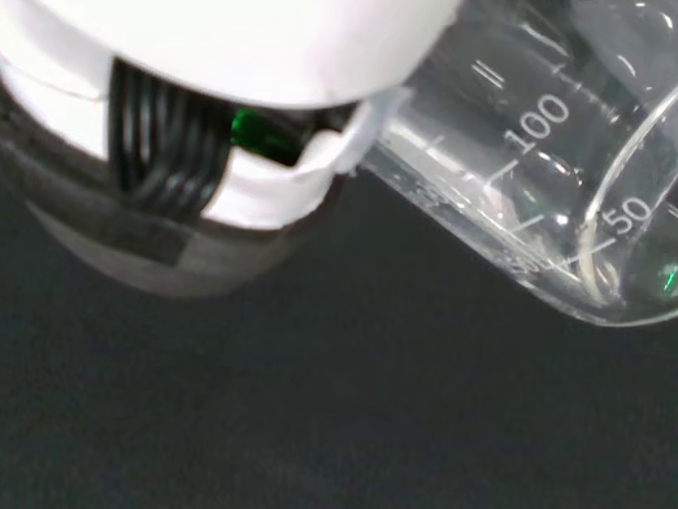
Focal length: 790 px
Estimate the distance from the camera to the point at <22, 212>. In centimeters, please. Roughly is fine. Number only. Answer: 25
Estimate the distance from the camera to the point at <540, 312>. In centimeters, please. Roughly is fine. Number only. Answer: 25
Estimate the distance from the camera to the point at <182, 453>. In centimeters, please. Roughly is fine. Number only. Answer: 23
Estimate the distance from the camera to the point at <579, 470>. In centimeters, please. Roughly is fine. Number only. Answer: 24
